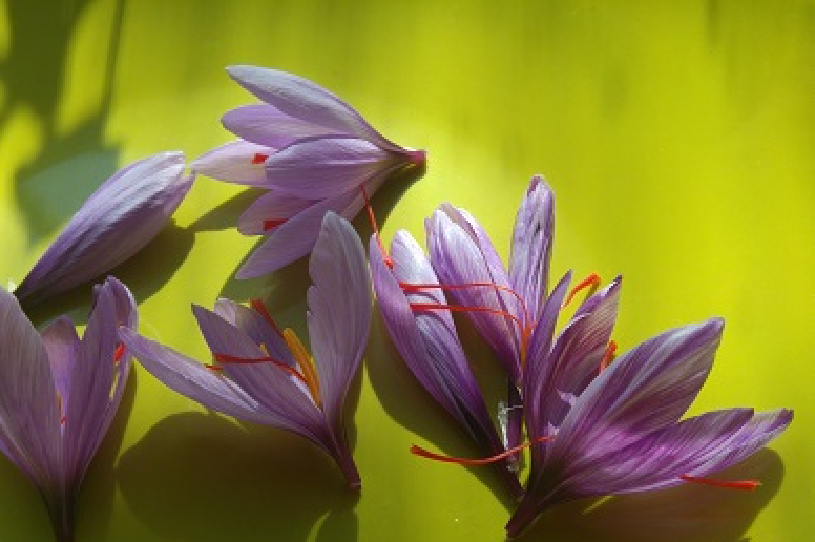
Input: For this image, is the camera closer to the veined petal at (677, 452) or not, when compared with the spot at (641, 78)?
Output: yes
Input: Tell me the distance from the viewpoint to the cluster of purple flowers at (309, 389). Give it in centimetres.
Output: 27.9 centimeters
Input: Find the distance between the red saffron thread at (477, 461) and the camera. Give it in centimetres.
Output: 27.6 centimeters
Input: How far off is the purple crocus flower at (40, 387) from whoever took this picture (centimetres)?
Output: 27.0 centimeters
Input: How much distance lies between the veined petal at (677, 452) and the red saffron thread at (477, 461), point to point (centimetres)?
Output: 3.2 centimeters
